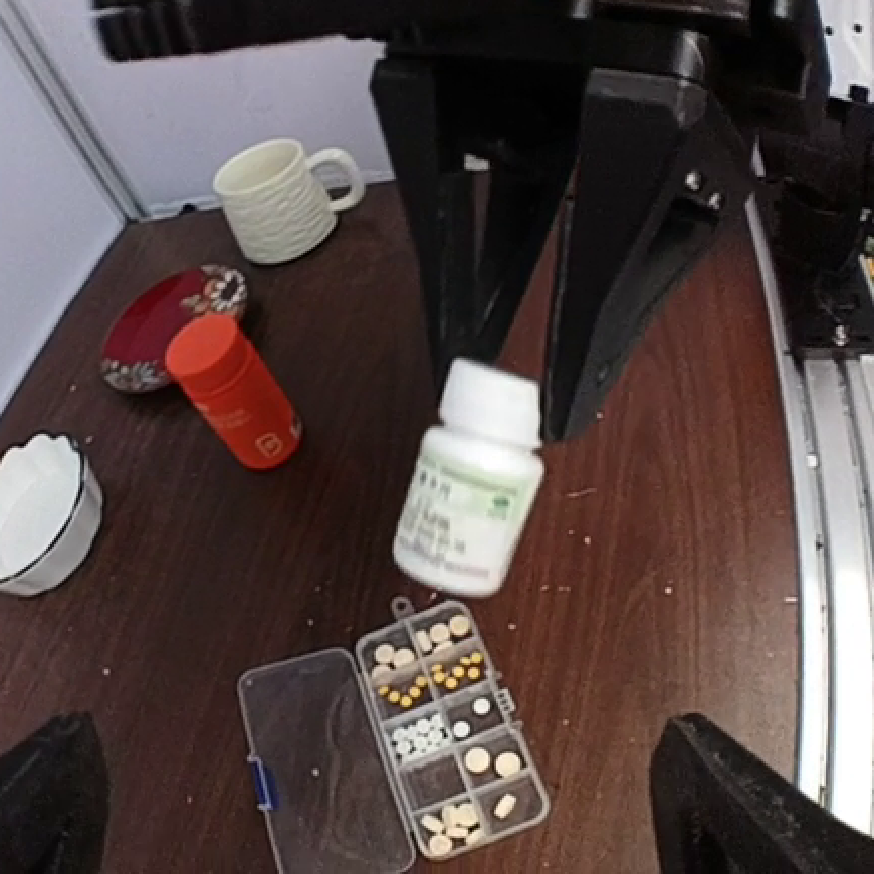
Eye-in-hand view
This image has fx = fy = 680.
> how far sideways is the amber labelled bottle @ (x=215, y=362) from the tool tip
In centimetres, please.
9.9 cm left
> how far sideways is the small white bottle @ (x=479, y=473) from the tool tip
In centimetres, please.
2.1 cm right
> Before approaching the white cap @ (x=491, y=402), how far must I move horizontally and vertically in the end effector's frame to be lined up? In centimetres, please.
2.3 cm right, 2.9 cm up
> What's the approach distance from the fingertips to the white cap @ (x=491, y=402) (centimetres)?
around 6.9 cm
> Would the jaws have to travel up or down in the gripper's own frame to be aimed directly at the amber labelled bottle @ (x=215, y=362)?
down
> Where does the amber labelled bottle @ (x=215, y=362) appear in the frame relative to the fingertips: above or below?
above
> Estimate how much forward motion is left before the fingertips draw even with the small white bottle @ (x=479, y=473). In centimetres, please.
around 6.2 cm
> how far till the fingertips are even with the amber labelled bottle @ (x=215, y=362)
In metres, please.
around 0.309 m
